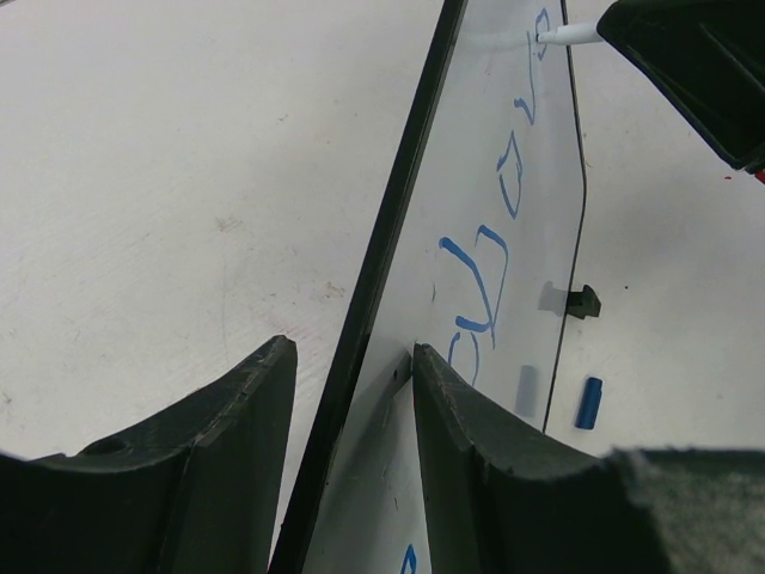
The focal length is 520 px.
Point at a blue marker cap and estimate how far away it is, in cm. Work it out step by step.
Pixel: (593, 385)
Edges: (583, 429), (596, 378)
Size in pixels = sqrt((596 - 583)^2 + (429 - 378)^2) = 53 px
Actual size: about 4.1 cm
Depth = focal length * actual size / size in pixels = 520 * 4.1 / 53 = 40.2 cm
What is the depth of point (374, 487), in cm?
14.3
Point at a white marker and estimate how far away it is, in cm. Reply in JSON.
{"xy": [571, 35], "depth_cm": 23.4}
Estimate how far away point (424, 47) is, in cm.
46.7
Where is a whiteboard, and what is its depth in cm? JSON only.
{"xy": [472, 295], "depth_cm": 19.8}
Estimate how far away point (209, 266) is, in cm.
39.4
